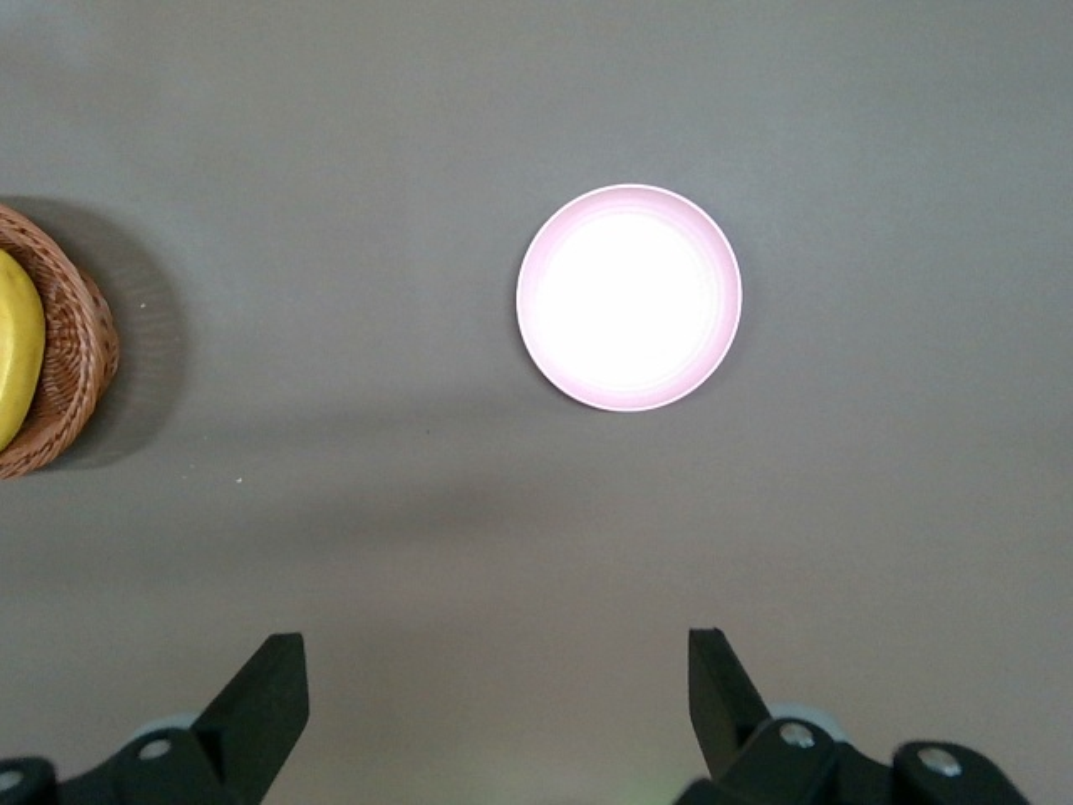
> I'd like to know the width of the pink plate. (Unit: metres)
0.194 m, roughly.
